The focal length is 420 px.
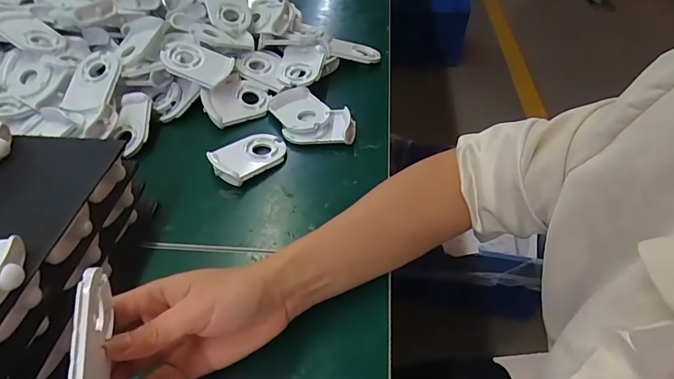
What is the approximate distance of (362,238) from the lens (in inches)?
13.42

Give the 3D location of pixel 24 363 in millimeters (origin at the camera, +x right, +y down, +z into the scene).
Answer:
(-220, 123, 297)

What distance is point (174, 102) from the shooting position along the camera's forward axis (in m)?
0.533

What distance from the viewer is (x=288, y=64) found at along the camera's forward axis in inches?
23.30

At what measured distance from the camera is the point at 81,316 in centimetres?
21.6

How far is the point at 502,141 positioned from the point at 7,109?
55.2cm

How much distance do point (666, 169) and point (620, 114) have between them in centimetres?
3.8

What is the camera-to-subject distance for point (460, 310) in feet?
4.194

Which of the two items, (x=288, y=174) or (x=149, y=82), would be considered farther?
(x=149, y=82)

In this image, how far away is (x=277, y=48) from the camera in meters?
0.610

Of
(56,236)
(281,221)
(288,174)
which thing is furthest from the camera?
(288,174)

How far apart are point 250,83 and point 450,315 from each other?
39.66 inches

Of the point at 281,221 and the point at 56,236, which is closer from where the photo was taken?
the point at 56,236

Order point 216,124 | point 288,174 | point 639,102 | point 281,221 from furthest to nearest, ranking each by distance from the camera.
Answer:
point 216,124 → point 288,174 → point 281,221 → point 639,102

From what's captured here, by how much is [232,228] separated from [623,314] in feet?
1.036

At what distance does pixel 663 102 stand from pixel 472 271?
92.9 cm

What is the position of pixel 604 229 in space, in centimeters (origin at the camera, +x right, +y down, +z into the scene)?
(15.8, 2.4, 24.9)

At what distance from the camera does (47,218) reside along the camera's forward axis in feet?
1.019

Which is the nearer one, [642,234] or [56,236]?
[642,234]

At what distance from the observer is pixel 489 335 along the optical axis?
1308 millimetres

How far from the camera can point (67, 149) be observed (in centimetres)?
37.1

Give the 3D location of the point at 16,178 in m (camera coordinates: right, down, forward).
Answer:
(-0.263, -0.009, 0.345)

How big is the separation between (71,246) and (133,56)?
300 mm
